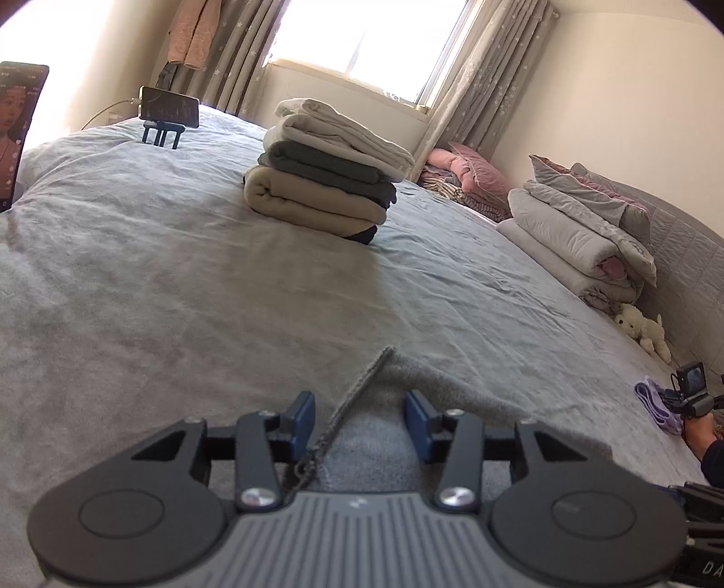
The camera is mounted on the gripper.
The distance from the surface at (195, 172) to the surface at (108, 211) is 21.7 centimetres.
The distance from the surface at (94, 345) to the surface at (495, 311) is 45.5 centimetres.
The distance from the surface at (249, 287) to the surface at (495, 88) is 283.3 centimetres.
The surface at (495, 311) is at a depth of 44.8 centimetres.
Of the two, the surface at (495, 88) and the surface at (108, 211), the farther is the surface at (495, 88).
